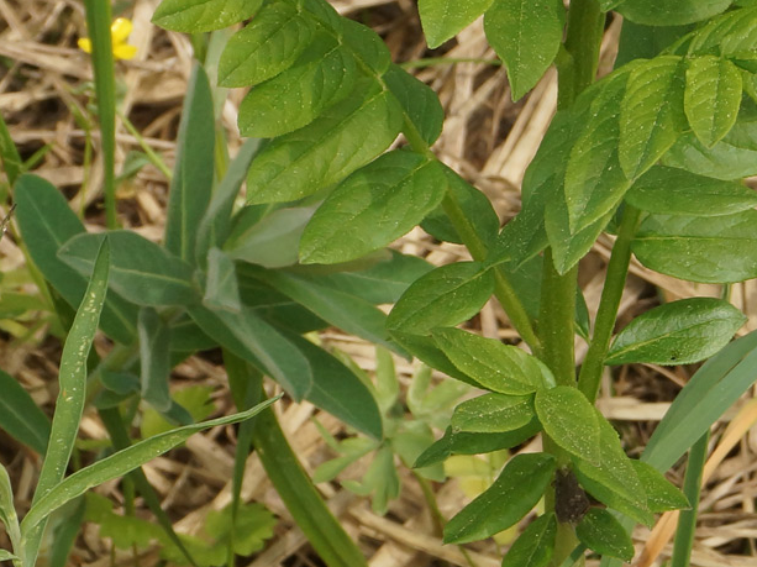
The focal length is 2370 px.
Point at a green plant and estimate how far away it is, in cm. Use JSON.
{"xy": [546, 4], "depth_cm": 54.2}
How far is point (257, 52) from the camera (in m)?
0.537
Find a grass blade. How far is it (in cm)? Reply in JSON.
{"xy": [756, 357], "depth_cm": 66.2}
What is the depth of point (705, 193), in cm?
55.9
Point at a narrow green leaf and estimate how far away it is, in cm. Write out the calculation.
Location: (72, 381)
Edges: (45, 499), (103, 246)
Apparent size = √((103 − 45)² + (499 − 246)²) = 260 px
True size ≈ 6.5 cm
Distance = focal length × true size ÷ apparent size = 2370 × 6.5 ÷ 260 = 59.2 cm
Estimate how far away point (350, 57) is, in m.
0.560
